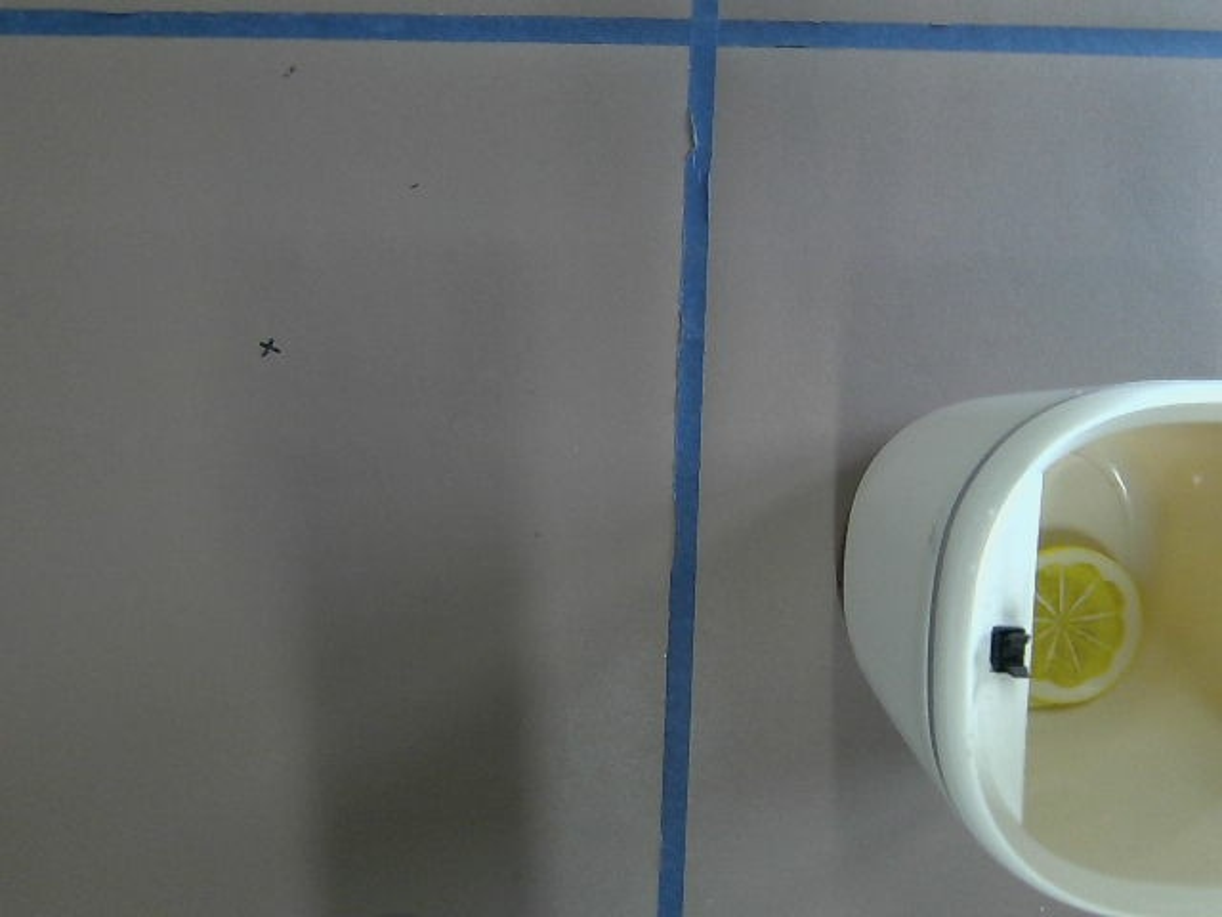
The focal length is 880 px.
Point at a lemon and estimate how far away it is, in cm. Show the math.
Pixel: (1089, 610)
Edge pixels: (1082, 700), (1091, 550)
Size in the image = sqrt((1091 - 1082)^2 + (700 - 550)^2) = 150 px
Physical size: about 5.9 cm
Distance = focal length * physical size / size in the image = 880 * 5.9 / 150 = 34.6 cm
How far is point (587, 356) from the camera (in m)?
0.347
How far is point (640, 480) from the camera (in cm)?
35.0
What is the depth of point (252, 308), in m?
0.349
